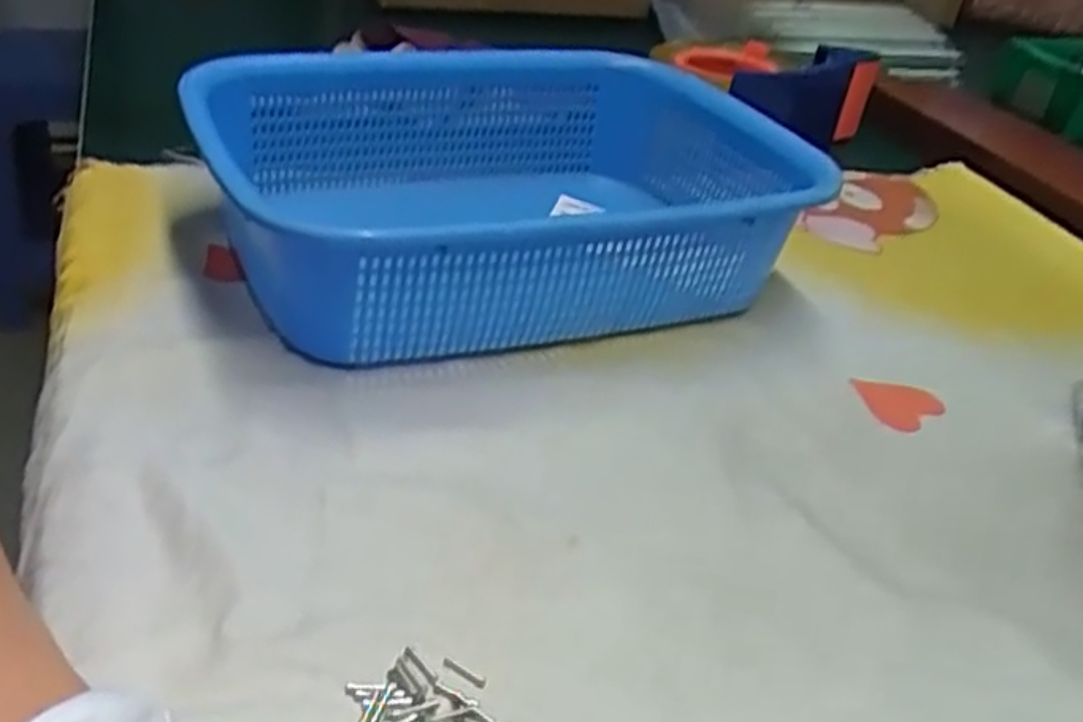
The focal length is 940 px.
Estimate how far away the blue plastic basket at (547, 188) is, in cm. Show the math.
Endpoints: (222, 201), (839, 188)
Actual span ≈ 30.7 cm
Apparent span = √((839 − 222)² + (201 − 188)²) = 617 px
Distance from the camera = focal length × actual span / apparent span = 940 × 30.7 / 617 = 46.8 cm
